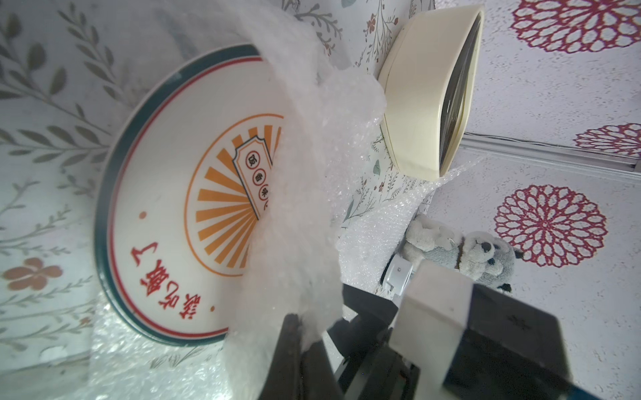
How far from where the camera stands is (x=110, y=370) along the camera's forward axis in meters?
0.115

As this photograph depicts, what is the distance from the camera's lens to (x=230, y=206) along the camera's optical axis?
136 mm

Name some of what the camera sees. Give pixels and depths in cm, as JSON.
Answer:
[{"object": "white dinner plate", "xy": [166, 208], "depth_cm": 11.0}]

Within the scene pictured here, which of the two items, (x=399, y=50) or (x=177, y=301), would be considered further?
(x=399, y=50)

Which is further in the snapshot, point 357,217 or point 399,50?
point 357,217

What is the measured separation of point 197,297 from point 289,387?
100mm

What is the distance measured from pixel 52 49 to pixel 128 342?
12.5cm

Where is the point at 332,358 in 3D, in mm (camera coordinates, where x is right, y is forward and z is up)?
(24, 192, -129)

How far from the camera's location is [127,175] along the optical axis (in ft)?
0.314

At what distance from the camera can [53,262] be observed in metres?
0.090

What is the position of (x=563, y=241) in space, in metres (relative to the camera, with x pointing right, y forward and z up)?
(0.679, 0.588, -0.106)

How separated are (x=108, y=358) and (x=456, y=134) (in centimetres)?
43.0

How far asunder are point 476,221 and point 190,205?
33.03 inches

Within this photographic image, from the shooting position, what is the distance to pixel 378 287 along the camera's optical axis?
1.689ft

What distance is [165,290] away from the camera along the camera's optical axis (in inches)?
4.77

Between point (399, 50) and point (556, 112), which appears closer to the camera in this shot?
point (399, 50)

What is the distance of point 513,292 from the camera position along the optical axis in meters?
0.638

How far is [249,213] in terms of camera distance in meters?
0.147
